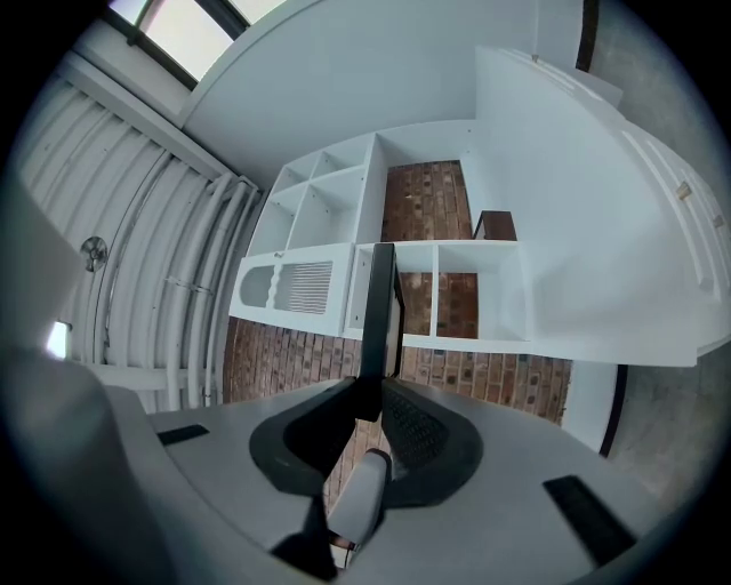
**In this picture, how far from the camera is the surface at [358, 178], in meters?**
The surface at [358, 178] has a depth from the camera of 0.711 meters.

**In this picture, how far from the camera is the surface at [364, 271], in meters?**
The surface at [364, 271] has a depth from the camera of 0.590 meters.

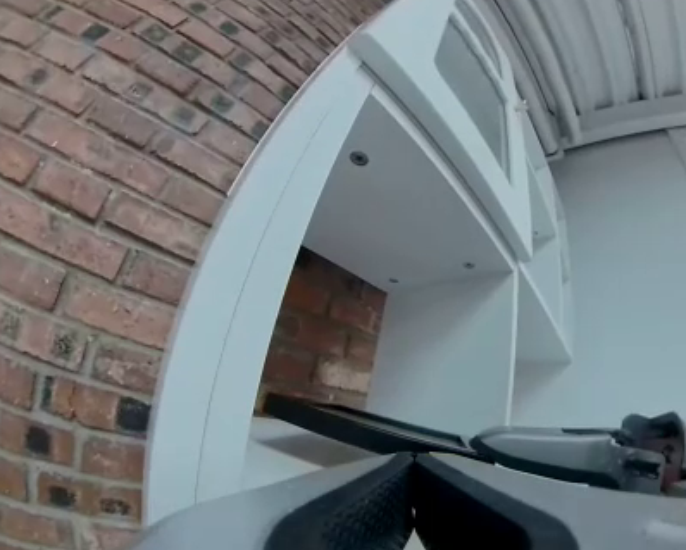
**In this picture, how far from the camera is the surface at [285, 240], in meters?**
The surface at [285, 240] has a depth from the camera of 0.110 meters.

**In this picture, how far from the camera is the surface at [435, 295], in meters?**
The surface at [435, 295] has a depth from the camera of 0.362 meters.

